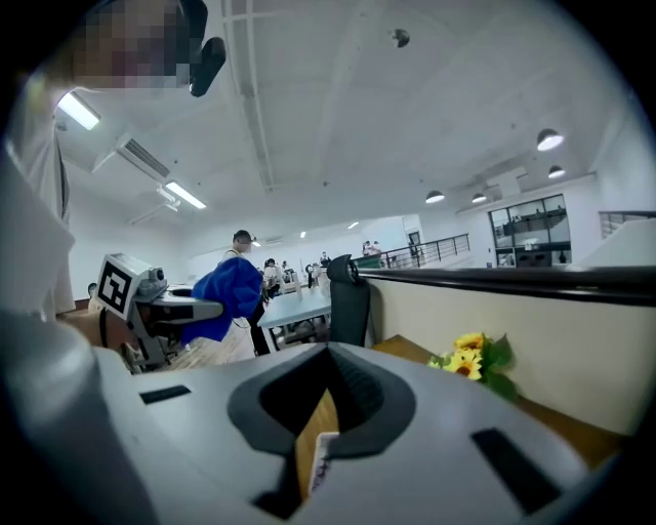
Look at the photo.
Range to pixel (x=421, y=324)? 0.52 m
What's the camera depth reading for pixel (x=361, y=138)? 2.60 m
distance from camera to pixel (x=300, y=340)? 1.12 m
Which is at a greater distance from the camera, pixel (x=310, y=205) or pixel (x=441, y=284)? Pixel (x=310, y=205)
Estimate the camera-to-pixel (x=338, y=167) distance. 3.48 m
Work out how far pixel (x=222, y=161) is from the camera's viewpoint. 2.22 m
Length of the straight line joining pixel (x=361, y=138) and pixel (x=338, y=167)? 0.99 m
